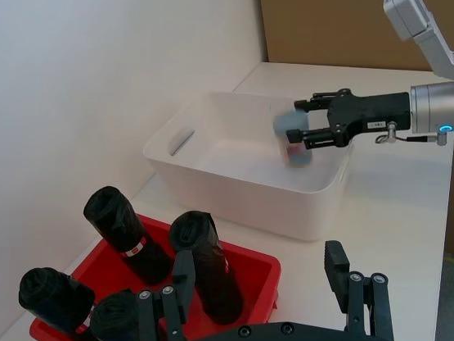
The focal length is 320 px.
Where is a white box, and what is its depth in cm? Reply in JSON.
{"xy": [216, 156], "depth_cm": 62.8}
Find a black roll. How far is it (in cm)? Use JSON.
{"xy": [192, 232], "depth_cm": 30.3}
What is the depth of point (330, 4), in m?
0.74
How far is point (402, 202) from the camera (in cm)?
47.8
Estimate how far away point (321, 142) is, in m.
0.41
